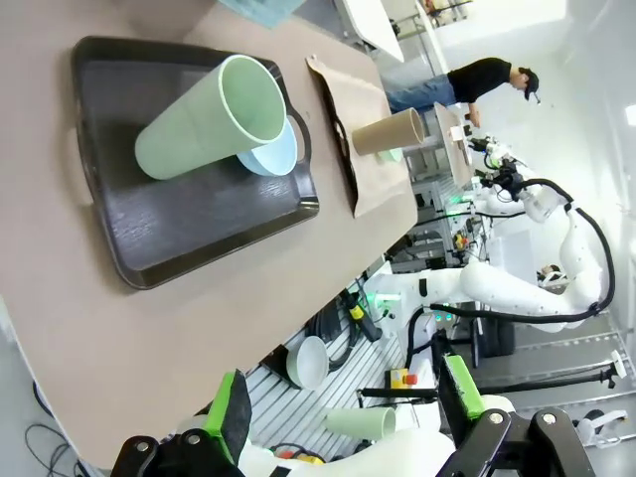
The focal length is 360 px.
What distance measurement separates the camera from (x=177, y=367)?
1.228 feet

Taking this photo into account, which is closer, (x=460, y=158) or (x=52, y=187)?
(x=52, y=187)

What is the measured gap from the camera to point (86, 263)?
30.4cm

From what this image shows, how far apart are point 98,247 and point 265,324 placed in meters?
0.268

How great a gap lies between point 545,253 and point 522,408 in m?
1.915

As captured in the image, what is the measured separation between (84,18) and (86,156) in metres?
0.203

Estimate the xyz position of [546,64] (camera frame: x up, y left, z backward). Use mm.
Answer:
(2257, -2862, -3478)

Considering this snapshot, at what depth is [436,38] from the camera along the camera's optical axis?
3.888 meters

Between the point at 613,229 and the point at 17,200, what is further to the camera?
the point at 613,229

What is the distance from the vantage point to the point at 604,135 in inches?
124.80

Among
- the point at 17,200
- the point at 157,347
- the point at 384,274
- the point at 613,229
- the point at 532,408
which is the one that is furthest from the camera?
the point at 613,229

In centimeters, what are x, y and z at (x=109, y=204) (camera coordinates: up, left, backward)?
(4.2, 21.5, -33.1)

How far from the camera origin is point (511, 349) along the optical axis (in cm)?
293.6

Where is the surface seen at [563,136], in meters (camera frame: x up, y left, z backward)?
(1.385, -3.171, -3.745)

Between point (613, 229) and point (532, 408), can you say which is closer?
point (532, 408)

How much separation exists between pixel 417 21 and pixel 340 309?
4085mm

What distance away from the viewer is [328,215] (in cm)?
71.1

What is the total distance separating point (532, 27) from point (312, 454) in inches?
188.84

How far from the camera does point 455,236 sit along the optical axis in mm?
2468

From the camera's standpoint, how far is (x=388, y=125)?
0.782 m

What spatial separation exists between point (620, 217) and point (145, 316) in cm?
475.2

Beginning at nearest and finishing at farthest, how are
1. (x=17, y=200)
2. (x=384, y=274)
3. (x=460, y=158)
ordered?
(x=17, y=200), (x=384, y=274), (x=460, y=158)

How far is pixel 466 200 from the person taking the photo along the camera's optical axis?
2.776m
